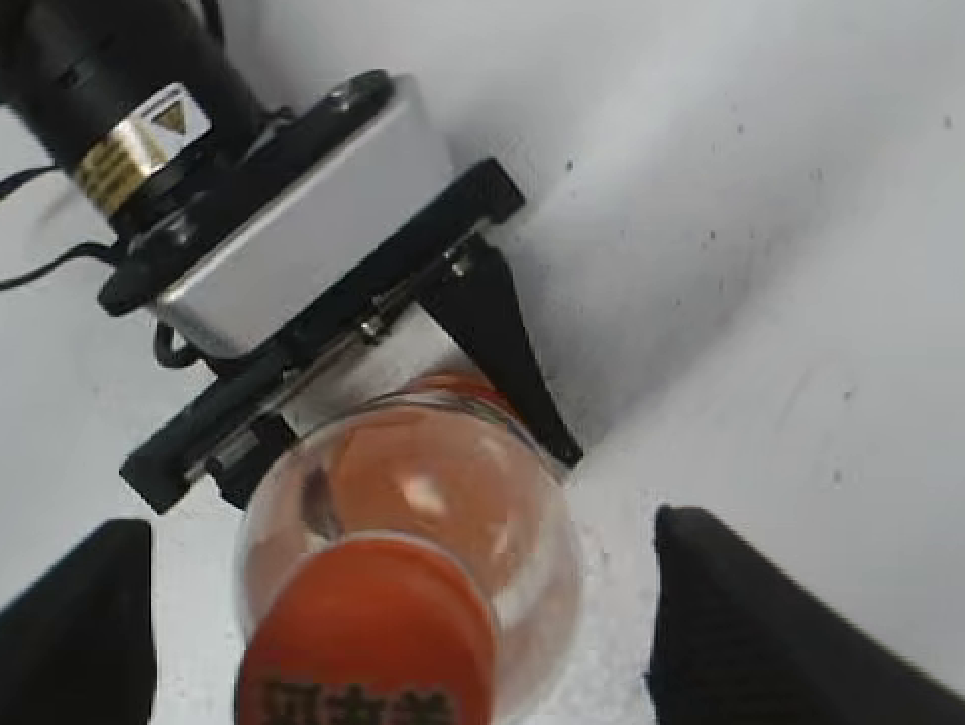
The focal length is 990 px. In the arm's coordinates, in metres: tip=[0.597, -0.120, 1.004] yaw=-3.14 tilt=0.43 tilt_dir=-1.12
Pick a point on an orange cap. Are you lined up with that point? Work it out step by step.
Orange cap: at (364, 693)
Going straight down, the gripper lands at: (404, 594)
Gap right in the picture ≈ 0.000 m
Gap up in the picture ≈ -0.005 m
Picture right, in the arm's axes = (cos(yaw), sin(yaw)) = (cos(-3.14), sin(-3.14)) = (-1.000, -0.002)
Picture up, in the arm's axes = (-sin(yaw), cos(yaw)) = (0.002, -1.000)
Move = gap right × picture right + gap up × picture up = 0.000 × (-1.000, -0.002) + (-0.005) × (0.002, -1.000) = (0.000, 0.005) m
Target = tip + move = (0.597, -0.120) + (0.000, 0.005) = (0.597, -0.115) m
Length of the move = √(0.000² + 0.005²) = 0.005 m
Lined up (within 0.02 m)? 0.005 < 0.02, so yes
